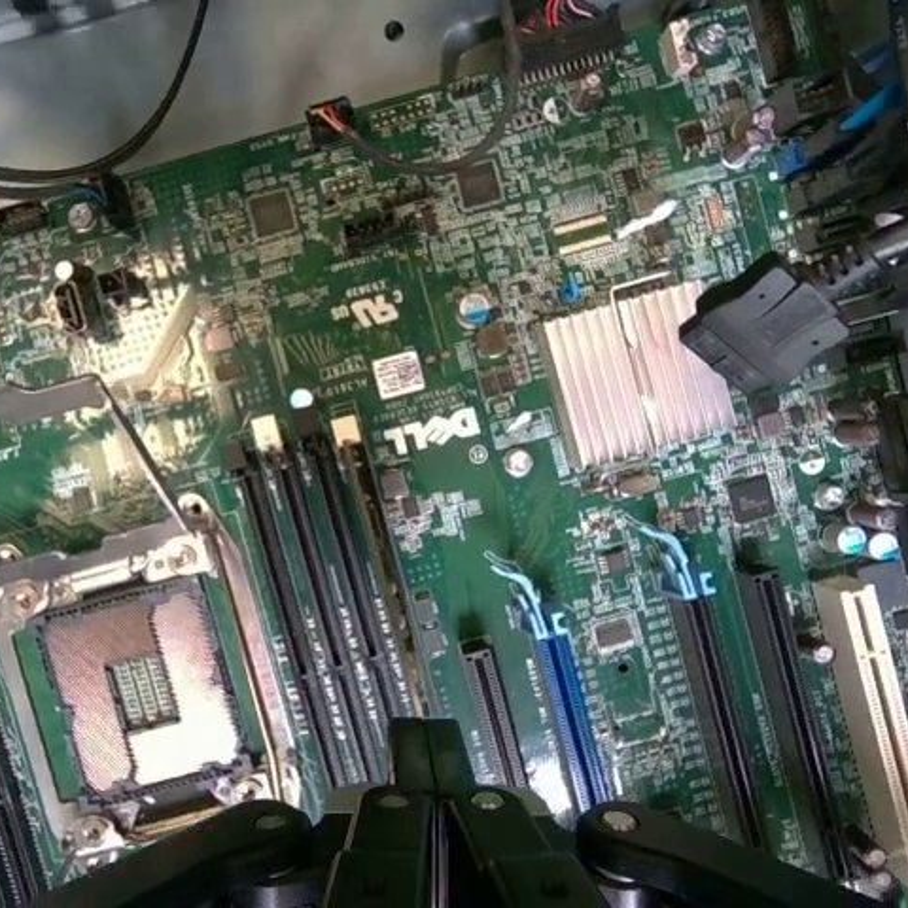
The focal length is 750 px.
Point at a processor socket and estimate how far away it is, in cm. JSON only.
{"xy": [144, 691], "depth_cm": 21.7}
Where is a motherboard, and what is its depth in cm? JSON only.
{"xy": [333, 248], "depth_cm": 21.2}
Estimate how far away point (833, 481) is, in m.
0.211
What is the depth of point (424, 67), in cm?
22.4
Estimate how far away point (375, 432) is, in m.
0.214
